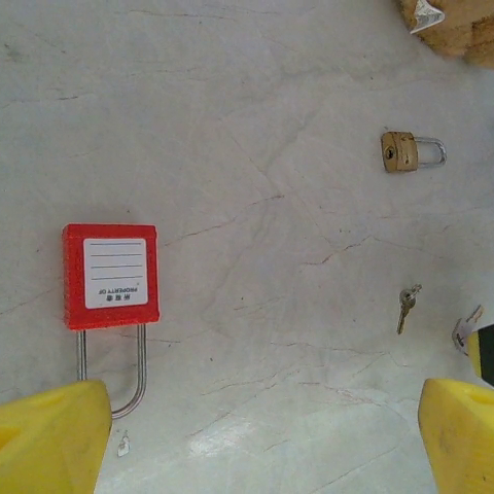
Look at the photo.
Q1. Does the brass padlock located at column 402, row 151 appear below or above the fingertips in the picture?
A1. In the picture, the brass padlock located at column 402, row 151 is above the fingertips.

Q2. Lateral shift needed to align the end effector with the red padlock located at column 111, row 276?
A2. Should be 6.6 centimetres to the left.

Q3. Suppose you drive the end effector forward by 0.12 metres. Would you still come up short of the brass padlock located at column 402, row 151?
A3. yes

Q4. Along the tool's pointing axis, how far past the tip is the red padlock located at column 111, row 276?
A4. Looks like 8.5 centimetres.

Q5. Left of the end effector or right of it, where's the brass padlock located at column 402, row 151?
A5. Right, that's it.

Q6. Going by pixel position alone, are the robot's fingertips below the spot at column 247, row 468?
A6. No.

